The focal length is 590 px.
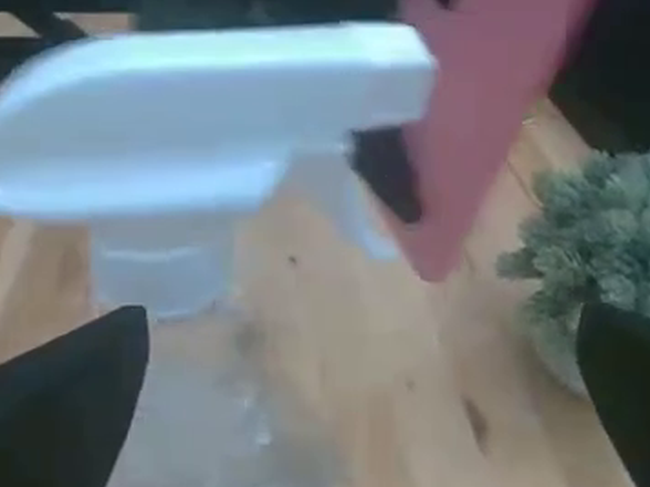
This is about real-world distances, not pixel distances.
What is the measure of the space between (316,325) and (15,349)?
196mm

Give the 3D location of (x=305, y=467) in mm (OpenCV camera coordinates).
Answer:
(-11, 126, 334)

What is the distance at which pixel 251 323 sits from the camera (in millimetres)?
404

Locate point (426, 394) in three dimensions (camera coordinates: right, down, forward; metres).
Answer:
(0.063, 0.095, 0.376)

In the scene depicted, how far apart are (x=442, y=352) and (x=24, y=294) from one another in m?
0.290

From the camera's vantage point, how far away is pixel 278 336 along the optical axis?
399 millimetres

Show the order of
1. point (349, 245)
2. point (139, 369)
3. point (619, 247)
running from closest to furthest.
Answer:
point (139, 369) < point (619, 247) < point (349, 245)

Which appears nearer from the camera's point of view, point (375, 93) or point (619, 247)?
point (375, 93)

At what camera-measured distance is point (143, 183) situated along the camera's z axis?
0.119 metres

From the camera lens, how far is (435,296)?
17.30 inches

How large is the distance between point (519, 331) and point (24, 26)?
627mm

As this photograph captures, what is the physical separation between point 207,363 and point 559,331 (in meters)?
0.214

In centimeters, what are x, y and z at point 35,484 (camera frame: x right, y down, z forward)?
(-3.5, 2.9, 7.0)

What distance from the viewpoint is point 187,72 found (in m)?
0.106

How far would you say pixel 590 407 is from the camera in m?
0.382

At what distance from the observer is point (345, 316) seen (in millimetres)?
418

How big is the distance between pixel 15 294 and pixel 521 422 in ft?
1.132

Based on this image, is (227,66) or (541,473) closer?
(227,66)

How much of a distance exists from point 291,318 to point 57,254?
182mm

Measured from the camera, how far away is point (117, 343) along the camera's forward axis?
0.297 feet

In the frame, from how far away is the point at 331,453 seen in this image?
1.120 ft

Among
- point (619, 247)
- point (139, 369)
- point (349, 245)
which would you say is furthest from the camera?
point (349, 245)

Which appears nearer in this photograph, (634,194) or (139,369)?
(139,369)
